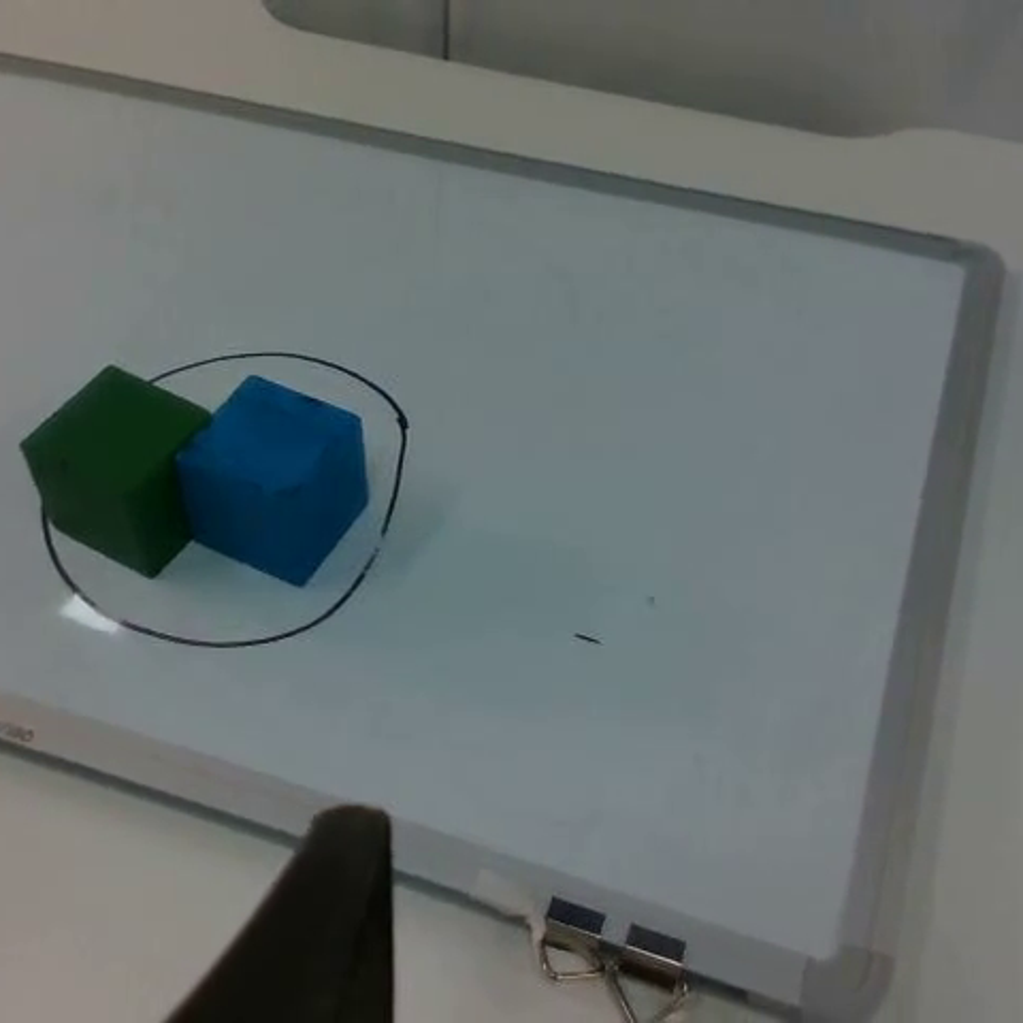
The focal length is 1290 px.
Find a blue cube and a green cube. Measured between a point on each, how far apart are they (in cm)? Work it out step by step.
Blue cube: pixel (271, 474), depth: about 45.1 cm
Green cube: pixel (101, 459), depth: about 46.1 cm
Gap across the image: about 6.2 cm
Depth gap = 46.1 - 45.1 = 1.0 cm
Straight-line distance = sqrt(gap across the image^2 + depth gap^2) = sqrt(6.2^2 + 1.0^2) = 6.3 cm
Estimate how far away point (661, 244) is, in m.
0.615
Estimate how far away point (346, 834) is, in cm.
11.0
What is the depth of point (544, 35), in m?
0.749
